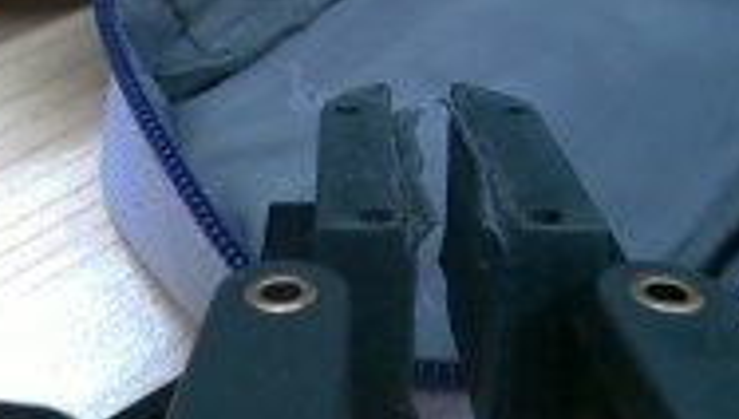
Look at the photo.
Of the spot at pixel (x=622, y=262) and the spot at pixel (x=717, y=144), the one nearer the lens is the spot at pixel (x=622, y=262).
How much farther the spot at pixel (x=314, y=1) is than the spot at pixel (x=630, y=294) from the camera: 10.7 centimeters.
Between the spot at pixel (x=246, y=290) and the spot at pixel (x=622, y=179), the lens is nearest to the spot at pixel (x=246, y=290).
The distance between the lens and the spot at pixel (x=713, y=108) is 17.7 centimeters.
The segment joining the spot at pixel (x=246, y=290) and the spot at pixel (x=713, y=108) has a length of 13.4 centimeters.
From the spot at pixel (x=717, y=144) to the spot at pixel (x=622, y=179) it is 2.3 centimeters.
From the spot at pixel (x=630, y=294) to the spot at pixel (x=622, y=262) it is 0.5 centimeters.
